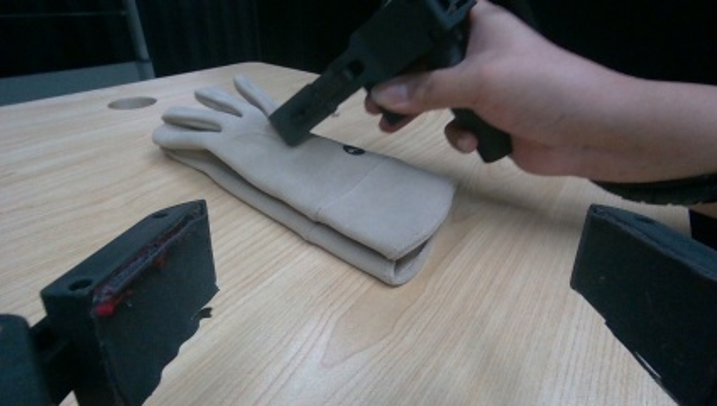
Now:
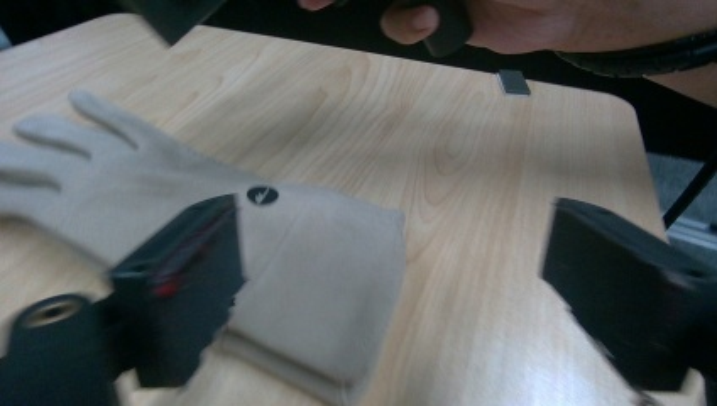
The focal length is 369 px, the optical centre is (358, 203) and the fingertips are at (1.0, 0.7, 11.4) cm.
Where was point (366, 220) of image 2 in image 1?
[426, 177]
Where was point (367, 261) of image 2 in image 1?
[424, 198]
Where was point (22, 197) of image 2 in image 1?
[194, 134]
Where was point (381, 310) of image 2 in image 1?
[429, 220]
